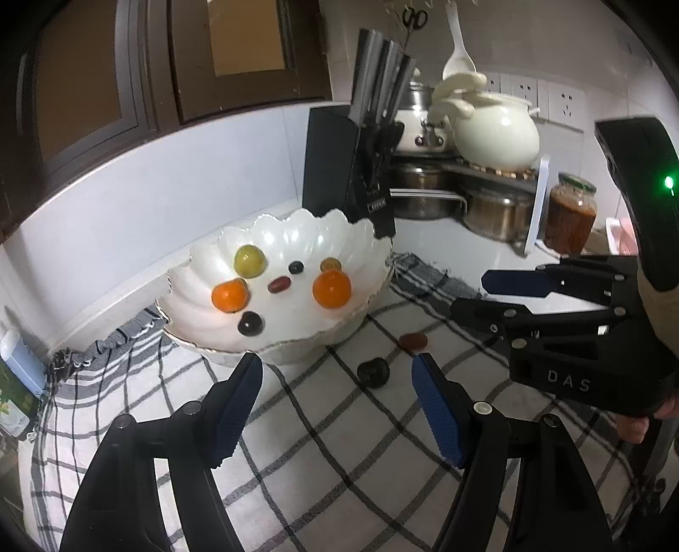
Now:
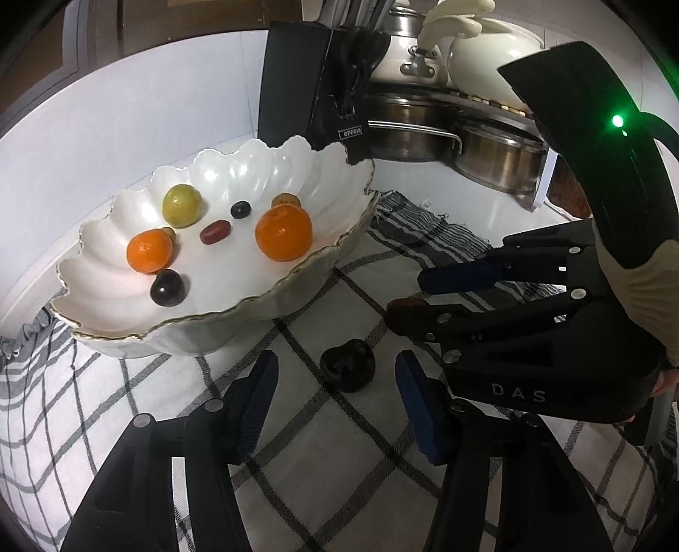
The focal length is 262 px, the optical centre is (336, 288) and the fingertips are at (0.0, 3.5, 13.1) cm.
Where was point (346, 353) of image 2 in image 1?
[372, 366]
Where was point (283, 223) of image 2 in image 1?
[332, 284]
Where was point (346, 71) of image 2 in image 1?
[372, 158]
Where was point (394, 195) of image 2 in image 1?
[409, 256]
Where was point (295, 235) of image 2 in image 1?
[340, 291]
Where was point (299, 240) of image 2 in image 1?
[342, 294]
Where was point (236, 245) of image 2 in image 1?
[296, 295]
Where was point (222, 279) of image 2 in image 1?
[289, 319]
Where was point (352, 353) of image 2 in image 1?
[376, 366]
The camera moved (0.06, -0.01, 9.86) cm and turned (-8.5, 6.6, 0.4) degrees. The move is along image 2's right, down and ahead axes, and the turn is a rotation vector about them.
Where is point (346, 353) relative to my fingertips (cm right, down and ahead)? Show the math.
Same point in image 1: (372, 366)
Lens distortion: small
Without the rotation = (372, 366) rotated by (8.5, -6.6, -0.4) degrees = (341, 325)
Disparity in y = 325 - 353 = -28 px
Pixels from centre = 325 - 288 = 37 px
Depth = (focal length * move down - pixels from centre * move ahead) / disparity = (262 * (-0.01) - 37 * 9.86) / (-28) = (-2.62 - 364.82) / (-28) = -367.44 / (-28) = 13.1 cm
Right of the camera = (x - centre x) * depth / focal length = (346 - 336) * 13.1 / 262 = 0.5 cm
Down from the camera = (y - centre y) * depth / focal length = (353 - 288) * 13.1 / 262 = 3.2 cm
From the fingertips = (right, down, depth) - fingertips = (0.5, 3.2, 13.1) - (0.0, 3.5, 13.1) = (0.5, -0.3, 0.0) cm
Between the fingers? yes
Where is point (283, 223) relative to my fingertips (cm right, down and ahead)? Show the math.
Same point in image 1: (332, 284)
Lens distortion: small
Without the rotation = (332, 284) rotated by (8.5, -6.6, -0.4) degrees = (301, 245)
Disparity in y = 245 - 223 = 22 px
Pixels from centre = 245 - 288 = -43 px
Depth = (focal length * move down - pixels from centre * move ahead) / disparity = (262 * (-0.01) - (-43) * 9.86) / 22 = (-2.62 - (-423.98)) / 22 = 421.36 / 22 = 19.2 cm
Right of the camera ≈ -4.0 cm
Down from the camera ≈ -4.9 cm
From the fingertips = (right, down, depth) - fingertips = (-4.0, -4.9, 19.2) - (0.0, 3.5, 13.1) = (-4.0, -8.4, 6.1) cm
Between the fingers? no
